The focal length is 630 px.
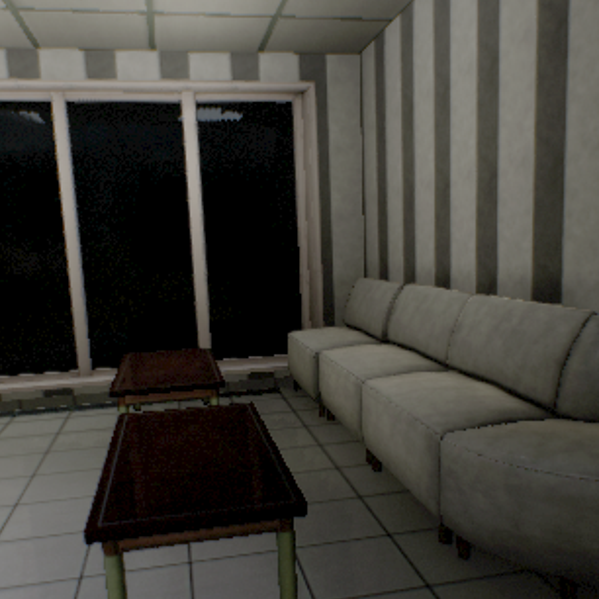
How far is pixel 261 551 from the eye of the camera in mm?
2996

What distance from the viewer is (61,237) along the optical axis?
6.17 m

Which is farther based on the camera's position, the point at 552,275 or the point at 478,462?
the point at 552,275

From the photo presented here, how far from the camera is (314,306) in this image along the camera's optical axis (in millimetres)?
6559

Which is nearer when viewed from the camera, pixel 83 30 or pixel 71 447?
pixel 71 447

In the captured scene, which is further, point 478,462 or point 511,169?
point 511,169

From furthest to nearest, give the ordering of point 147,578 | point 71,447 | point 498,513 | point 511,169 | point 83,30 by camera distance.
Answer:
point 83,30
point 71,447
point 511,169
point 147,578
point 498,513

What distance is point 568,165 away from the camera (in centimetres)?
320

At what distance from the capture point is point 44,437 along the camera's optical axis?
506cm

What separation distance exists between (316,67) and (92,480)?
4.43 meters

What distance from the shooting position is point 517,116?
12.0ft

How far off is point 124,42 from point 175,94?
0.69 m

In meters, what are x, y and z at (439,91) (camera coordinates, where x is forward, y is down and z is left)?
(4.65, -1.48, -1.01)

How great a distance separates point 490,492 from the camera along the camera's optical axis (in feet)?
8.35

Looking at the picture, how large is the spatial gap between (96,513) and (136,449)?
0.74 m

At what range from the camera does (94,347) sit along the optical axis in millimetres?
6311

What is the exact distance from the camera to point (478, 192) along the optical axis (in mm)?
4129

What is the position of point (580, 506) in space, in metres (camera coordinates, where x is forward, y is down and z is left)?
(2.30, 0.79, -1.06)

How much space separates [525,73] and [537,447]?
6.99 feet

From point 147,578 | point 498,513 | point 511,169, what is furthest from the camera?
point 511,169

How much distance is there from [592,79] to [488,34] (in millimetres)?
1113

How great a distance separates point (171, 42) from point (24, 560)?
14.8 feet

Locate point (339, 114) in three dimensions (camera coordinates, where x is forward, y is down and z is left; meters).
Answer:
(6.45, -1.82, -0.41)
